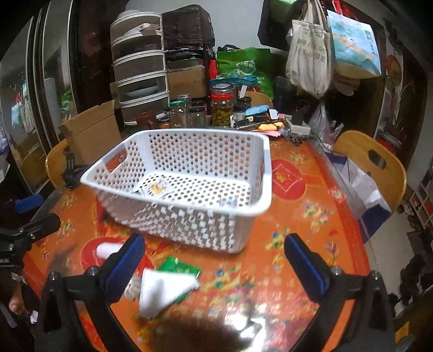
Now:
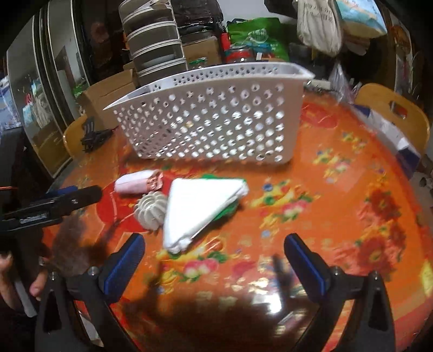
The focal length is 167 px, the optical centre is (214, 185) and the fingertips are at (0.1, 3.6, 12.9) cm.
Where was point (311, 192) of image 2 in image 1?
[256, 278]
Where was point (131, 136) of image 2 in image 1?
[105, 200]
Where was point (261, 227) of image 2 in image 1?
[210, 305]
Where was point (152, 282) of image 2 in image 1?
[134, 333]
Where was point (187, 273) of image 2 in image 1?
[158, 330]
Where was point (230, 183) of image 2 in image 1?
[186, 279]
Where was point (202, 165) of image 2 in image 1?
[169, 242]
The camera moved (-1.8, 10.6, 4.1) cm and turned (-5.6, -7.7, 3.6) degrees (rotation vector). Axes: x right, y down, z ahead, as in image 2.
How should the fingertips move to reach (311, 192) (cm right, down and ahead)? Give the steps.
Same point in image 1: (256, 278)
Lens distortion: too large to triangulate
Depth by eye ≈ 17.8 cm
Right of the camera ≈ 11.8 cm
Down from the camera ≈ 0.8 cm
From the fingertips = (right, down, depth) − fingertips = (11.8, 0.8, 17.8) − (0.1, 3.6, 12.9) = (11.7, -2.8, 4.9) cm
Would the fingertips close on that exact spot? no
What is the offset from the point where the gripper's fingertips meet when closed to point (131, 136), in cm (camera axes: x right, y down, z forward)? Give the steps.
Same point in image 1: (105, 200)
Lens distortion: too large to triangulate
Depth by eye ≈ 24.5 cm
Right of the camera ≈ -13.8 cm
Down from the camera ≈ -8.2 cm
From the fingertips = (right, down, depth) − fingertips = (-13.8, -8.2, 24.5) − (0.1, 3.6, 12.9) = (-13.9, -11.8, 11.6) cm
Would the fingertips close on that exact spot? no
